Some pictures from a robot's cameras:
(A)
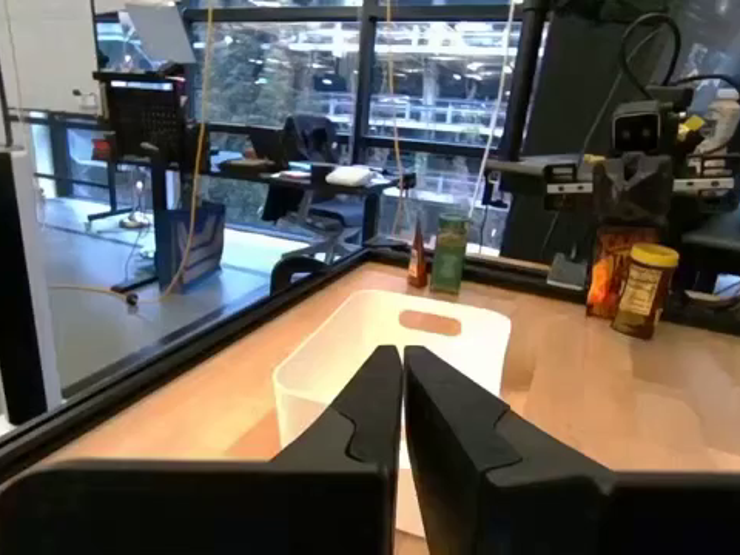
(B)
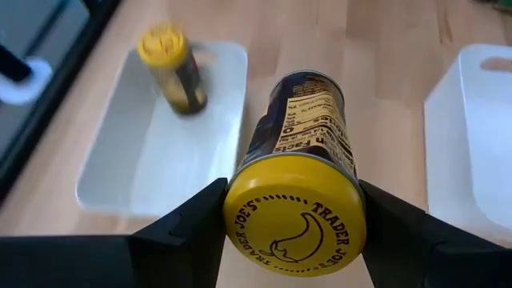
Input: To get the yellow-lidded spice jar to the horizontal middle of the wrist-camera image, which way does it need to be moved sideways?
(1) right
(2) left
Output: 1
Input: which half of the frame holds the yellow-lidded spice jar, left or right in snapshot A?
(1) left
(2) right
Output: 2
